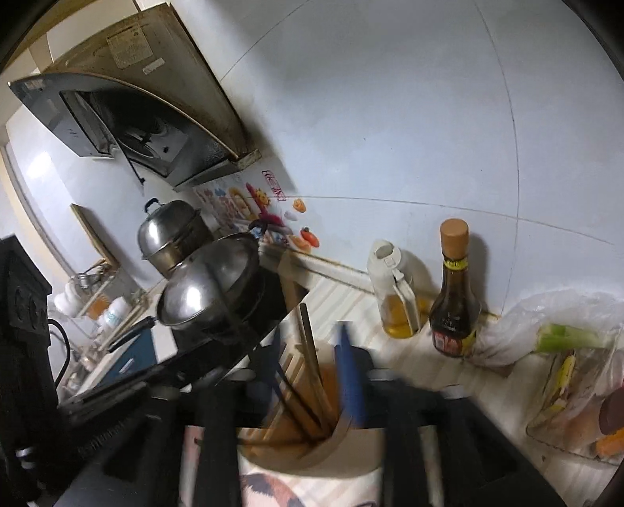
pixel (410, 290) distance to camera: 316 mm
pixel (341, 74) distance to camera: 233 mm
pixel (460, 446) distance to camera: 43 mm
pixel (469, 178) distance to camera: 219 mm
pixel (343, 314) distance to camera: 520 mm
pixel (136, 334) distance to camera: 496 mm
